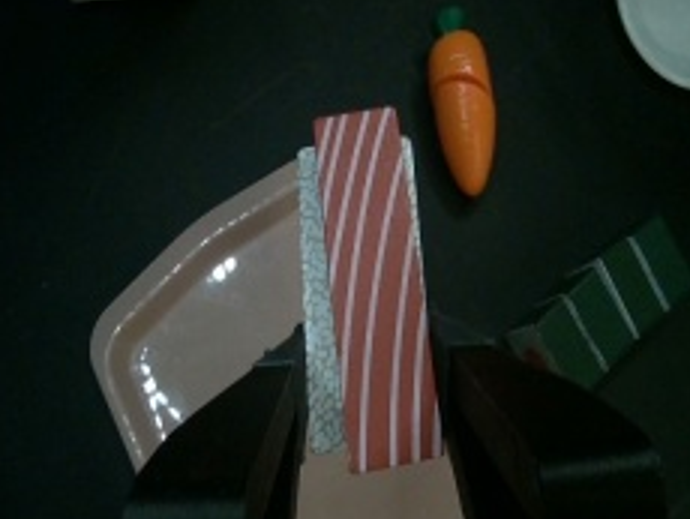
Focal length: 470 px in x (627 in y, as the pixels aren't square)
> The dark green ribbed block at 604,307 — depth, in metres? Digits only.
0.254
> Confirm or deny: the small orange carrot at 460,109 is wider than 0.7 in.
Yes
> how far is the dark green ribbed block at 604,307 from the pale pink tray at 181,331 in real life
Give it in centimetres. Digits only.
23.7
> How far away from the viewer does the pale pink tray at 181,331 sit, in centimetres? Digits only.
27.2
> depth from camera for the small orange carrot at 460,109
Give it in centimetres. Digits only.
27.6
